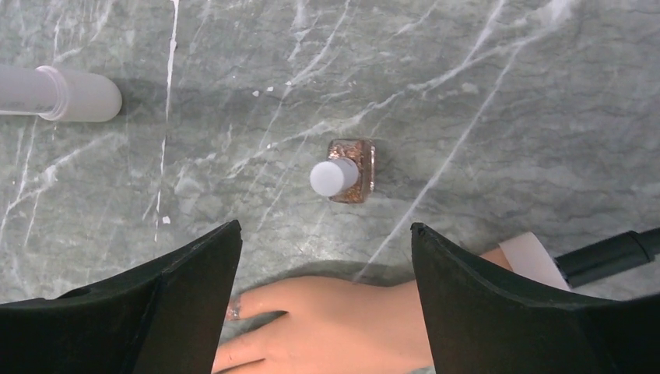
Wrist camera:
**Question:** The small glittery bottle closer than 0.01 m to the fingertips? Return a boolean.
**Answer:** false

